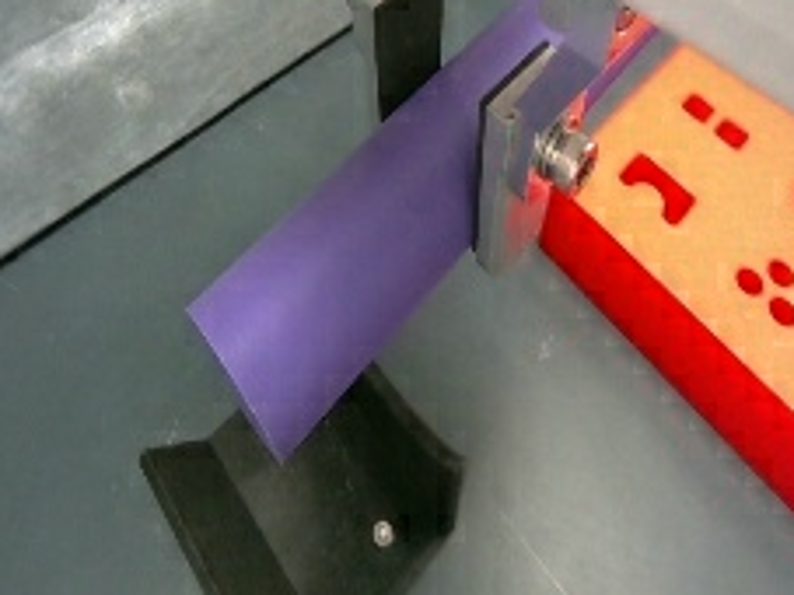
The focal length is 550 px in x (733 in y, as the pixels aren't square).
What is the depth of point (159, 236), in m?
0.368
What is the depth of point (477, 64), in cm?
14.3
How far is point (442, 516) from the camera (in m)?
0.271
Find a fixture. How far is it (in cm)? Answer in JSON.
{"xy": [299, 530], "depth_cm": 28.2}
